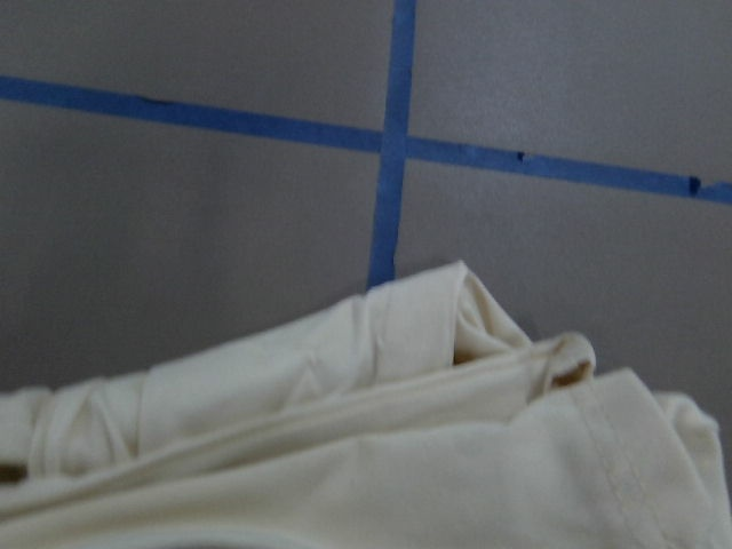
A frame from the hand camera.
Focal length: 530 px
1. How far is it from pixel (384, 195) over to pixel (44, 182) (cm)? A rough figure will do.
13
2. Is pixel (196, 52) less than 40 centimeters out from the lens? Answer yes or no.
Yes
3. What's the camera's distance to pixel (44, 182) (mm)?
193
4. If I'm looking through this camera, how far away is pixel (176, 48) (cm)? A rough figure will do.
22
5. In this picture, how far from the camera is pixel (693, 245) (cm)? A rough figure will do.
21
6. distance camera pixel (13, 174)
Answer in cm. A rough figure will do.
19
